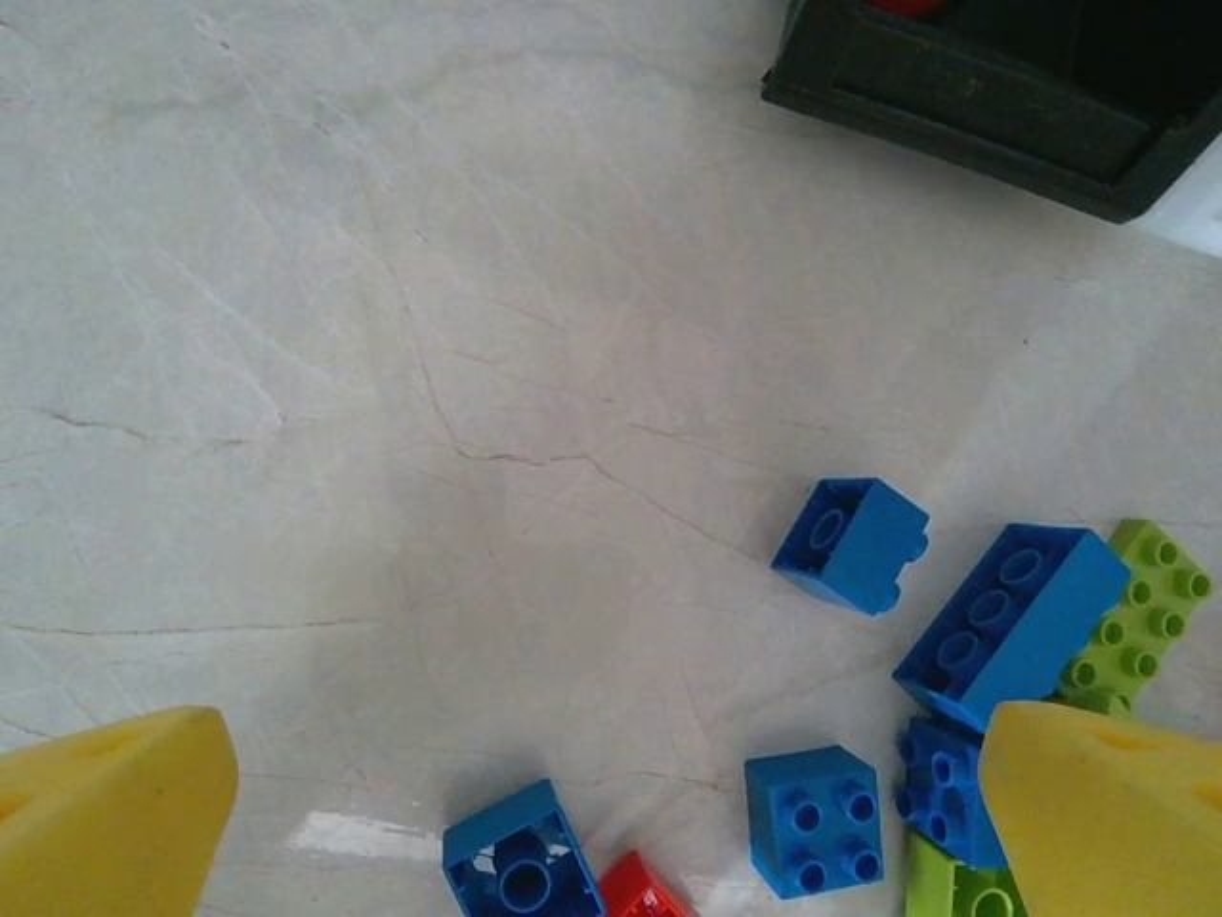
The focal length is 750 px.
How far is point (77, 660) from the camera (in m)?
0.187
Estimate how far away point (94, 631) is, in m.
0.188
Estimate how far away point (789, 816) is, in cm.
19.7
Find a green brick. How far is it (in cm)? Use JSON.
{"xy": [1104, 677], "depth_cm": 23.2}
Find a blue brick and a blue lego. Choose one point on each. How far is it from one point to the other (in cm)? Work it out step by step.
Blue brick: at (812, 801), depth ≈ 19.8 cm
Blue lego: at (850, 543), depth ≈ 19.5 cm
Difference in the image plane ≈ 7.0 cm
Depth difference = 19.8 − 19.5 = 0.3 cm
Straight-line distance = √(difference in the image plane² + depth difference²) = √(7.0² + 0.3²) = 7.0 cm
